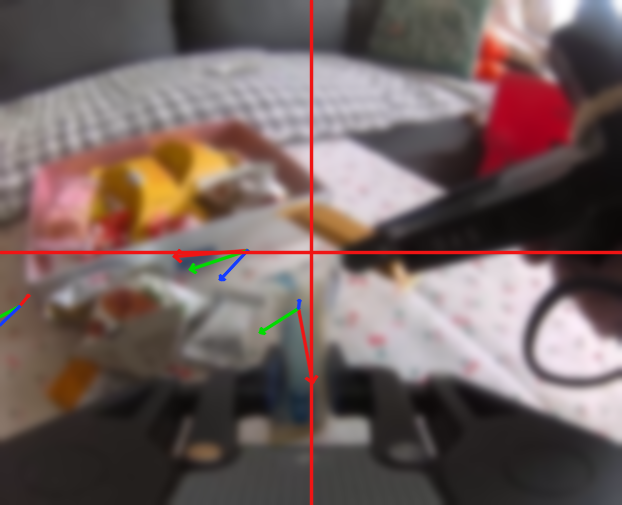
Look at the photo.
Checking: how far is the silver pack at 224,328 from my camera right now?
About 20.2 cm.

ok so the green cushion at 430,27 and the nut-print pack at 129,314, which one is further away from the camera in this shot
The green cushion.

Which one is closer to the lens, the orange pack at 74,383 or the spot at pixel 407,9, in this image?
The orange pack at 74,383.

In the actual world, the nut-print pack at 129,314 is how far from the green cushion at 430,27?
About 115.8 cm.

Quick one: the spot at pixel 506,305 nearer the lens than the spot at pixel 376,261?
No.

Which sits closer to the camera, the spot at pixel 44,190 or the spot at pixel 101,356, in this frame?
The spot at pixel 101,356.

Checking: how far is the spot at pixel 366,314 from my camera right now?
About 24.6 cm.

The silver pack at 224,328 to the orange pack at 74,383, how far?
About 10.7 cm.

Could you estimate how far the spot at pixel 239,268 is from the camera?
About 27.0 cm.

